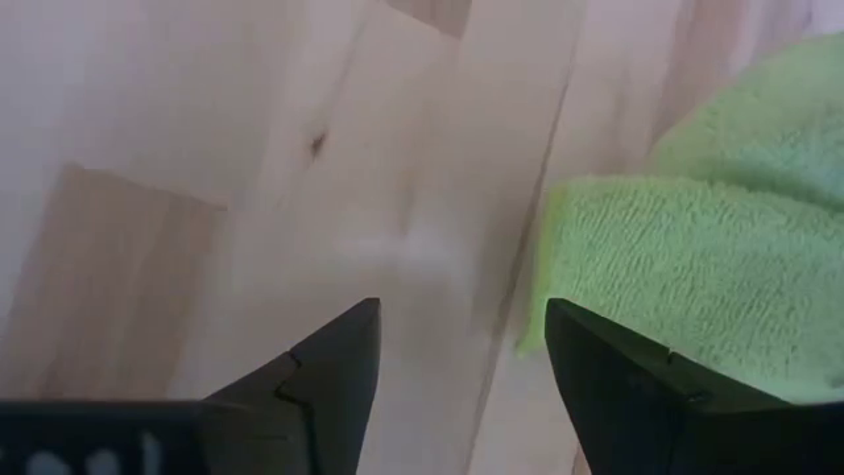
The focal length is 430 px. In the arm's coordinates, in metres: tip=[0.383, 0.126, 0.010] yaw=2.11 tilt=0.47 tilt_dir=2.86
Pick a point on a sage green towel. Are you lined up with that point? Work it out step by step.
Sage green towel: pixel (693, 250)
Going straight down, the gripper lands at: (432, 296)
Offset right in the picture ≈ 0.069 m
Offset up in the picture ≈ 0.016 m
Picture right, in the arm's axes = (cos(yaw), sin(yaw)) = (cos(2.11), sin(2.11)) = (-0.513, 0.858)
Picture up, in the arm's axes = (-sin(yaw), cos(yaw)) = (-0.858, -0.513)
Move = offset right × picture right + offset up × picture up = 0.069 × (-0.513, 0.858) + 0.016 × (-0.858, -0.513) = (-0.049, 0.051) m
Goal = tip + move = (0.383, 0.126) + (-0.049, 0.051) = (0.334, 0.177) m
Distance to move = √((-0.049)² + 0.051²) = 0.071 m
Lined up (within 0.02 m)? 0.071 ≥ 0.02, so no
